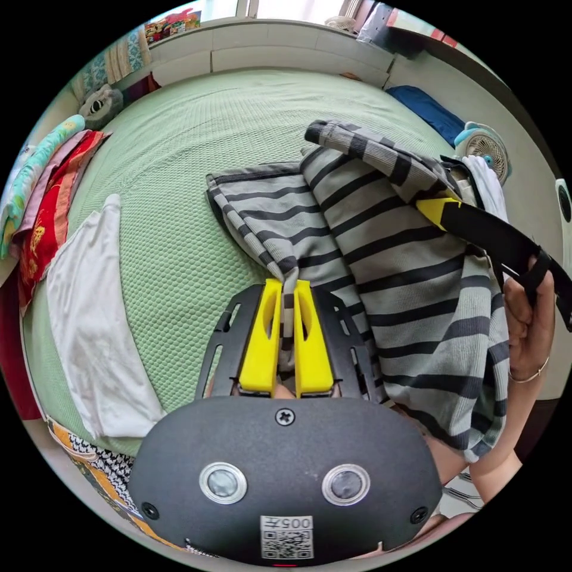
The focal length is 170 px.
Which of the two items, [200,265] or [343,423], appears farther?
[200,265]

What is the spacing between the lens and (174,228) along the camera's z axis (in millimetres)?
177

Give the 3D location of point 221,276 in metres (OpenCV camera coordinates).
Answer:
(-0.072, -0.015, 0.175)

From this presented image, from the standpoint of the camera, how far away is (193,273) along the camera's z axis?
17.1 cm

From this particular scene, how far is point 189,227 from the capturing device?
179 millimetres

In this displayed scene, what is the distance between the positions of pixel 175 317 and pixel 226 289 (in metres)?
0.069

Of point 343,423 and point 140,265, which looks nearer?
point 343,423

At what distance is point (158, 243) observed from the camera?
0.171 m

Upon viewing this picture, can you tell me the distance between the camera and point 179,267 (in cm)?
17.0

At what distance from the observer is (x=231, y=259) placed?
180mm

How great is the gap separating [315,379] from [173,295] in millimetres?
175

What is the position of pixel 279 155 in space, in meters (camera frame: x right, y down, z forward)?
(-0.013, -0.215, 0.216)

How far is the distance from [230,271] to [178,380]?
143mm

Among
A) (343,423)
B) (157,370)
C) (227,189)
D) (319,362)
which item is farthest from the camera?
(227,189)

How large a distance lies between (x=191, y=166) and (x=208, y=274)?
193 mm

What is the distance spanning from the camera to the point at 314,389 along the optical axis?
0.203 ft

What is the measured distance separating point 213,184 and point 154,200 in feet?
0.328

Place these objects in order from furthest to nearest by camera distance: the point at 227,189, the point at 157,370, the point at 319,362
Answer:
the point at 227,189 > the point at 157,370 > the point at 319,362

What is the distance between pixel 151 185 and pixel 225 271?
0.695 feet

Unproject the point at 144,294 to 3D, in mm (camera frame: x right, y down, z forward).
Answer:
(-173, 5, 159)

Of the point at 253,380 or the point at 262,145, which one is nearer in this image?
the point at 253,380

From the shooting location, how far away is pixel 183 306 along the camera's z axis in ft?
0.540

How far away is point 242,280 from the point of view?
0.587 feet
